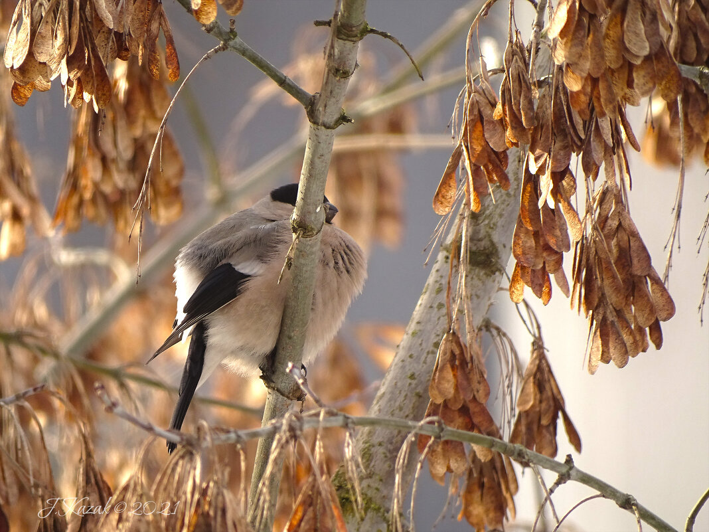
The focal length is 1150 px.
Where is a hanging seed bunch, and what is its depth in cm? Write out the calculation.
Position in the image: (618, 285)
Edges: (605, 186), (627, 362)
Span in the image = √((627 − 605)² + (362 − 186)²) = 177 px
True span ≈ 9.1 cm
Depth = focal length × true span / span in the image = 1150 × 9.1 / 177 = 59.1 cm
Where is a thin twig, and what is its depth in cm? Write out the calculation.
Position in the image: (158, 141)
Edges: (137, 273), (224, 41)
Span in the image = √((224 − 137)² + (273 − 41)²) = 248 px
True span ≈ 13.0 cm
Depth = focal length × true span / span in the image = 1150 × 13.0 / 248 = 60.3 cm
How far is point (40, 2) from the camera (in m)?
0.58
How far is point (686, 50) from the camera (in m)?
0.63
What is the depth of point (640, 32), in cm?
55.0
